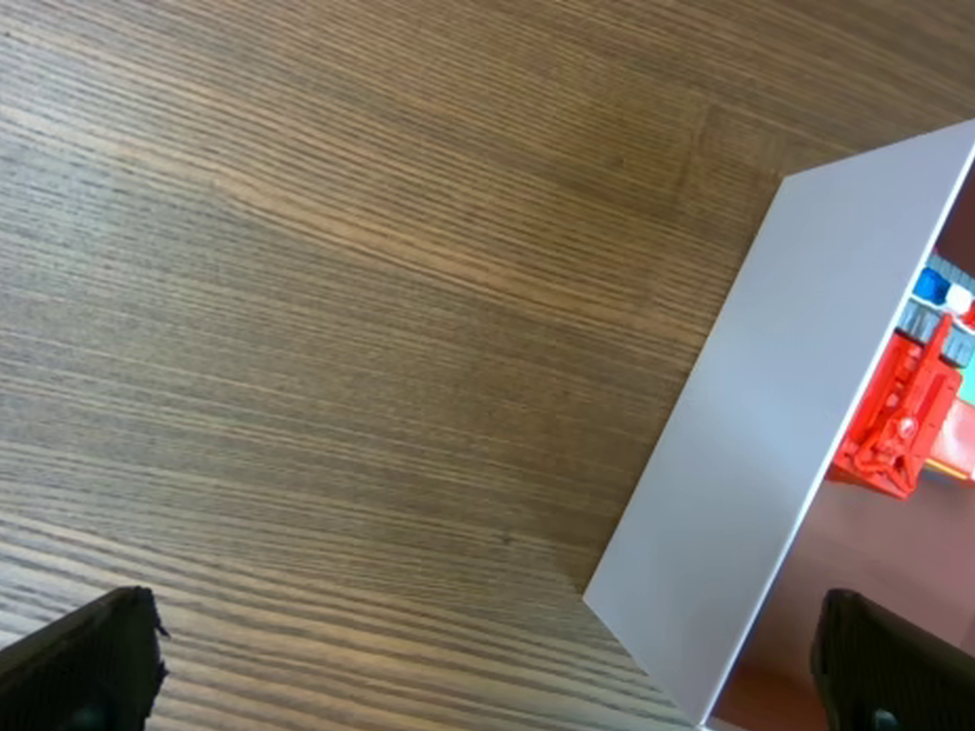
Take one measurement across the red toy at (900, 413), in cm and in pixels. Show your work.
Actual span ~ 5.8 cm
Opposite edges: (869, 486), (944, 314)
Span in pixels = sqrt((944 - 869)**2 + (486 - 314)**2) = 188 px
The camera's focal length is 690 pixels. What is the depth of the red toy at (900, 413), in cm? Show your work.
Distance = focal length * actual span / span in pixels = 690 * 5.8 / 188 = 21.3 cm
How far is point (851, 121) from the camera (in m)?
0.281
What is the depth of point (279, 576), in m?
0.248
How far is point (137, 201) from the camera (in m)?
0.227
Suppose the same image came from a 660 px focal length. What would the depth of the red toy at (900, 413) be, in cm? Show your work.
Distance = focal length * actual span / span in pixels = 660 * 5.8 / 188 = 20.4 cm
